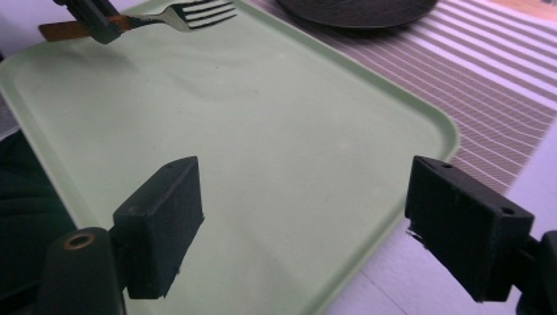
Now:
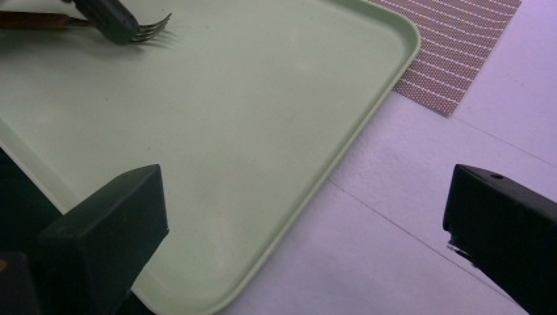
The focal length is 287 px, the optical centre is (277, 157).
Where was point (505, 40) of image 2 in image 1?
[543, 149]
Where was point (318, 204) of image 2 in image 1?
[346, 293]
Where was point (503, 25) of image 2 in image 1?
[542, 134]
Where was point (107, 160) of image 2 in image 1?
hidden
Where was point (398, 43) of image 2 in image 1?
[437, 137]
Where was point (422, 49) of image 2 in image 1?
[460, 146]
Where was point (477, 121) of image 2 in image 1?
hidden
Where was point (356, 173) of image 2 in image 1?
[387, 266]
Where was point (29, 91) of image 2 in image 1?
[85, 128]
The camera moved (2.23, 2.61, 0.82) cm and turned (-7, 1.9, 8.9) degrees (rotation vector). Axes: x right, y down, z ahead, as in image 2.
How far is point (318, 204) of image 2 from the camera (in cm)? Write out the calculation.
Match in image 1: (346, 293)
Lens distortion: small
Corrected for the turn = (346, 293) rotated by (7, -1.9, -8.9) degrees = (350, 241)
Disparity in y = 241 - 204 = 37 px
Pixels from centre = 241 - 157 = 84 px
Depth = (focal length · move down - pixels from centre · move ahead) / disparity = (287 · 2.61 - 84 · 0.82) / 37 = (749.07 - 68.88) / 37 = 680.19 / 37 = 18.4 cm
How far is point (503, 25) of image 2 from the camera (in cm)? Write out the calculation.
Match in image 1: (542, 134)
Lens distortion: small
Corrected for the turn = (542, 134) rotated by (7, -1.9, -8.9) degrees = (522, 59)
Disparity in y = 59 - 25 = 34 px
Pixels from centre = 59 - 157 = -98 px
Depth = (focal length · move down - pixels from centre · move ahead) / disparity = (287 · 2.61 - (-98) · 0.82) / 34 = (749.07 - (-80.36)) / 34 = 829.43 / 34 = 24.4 cm
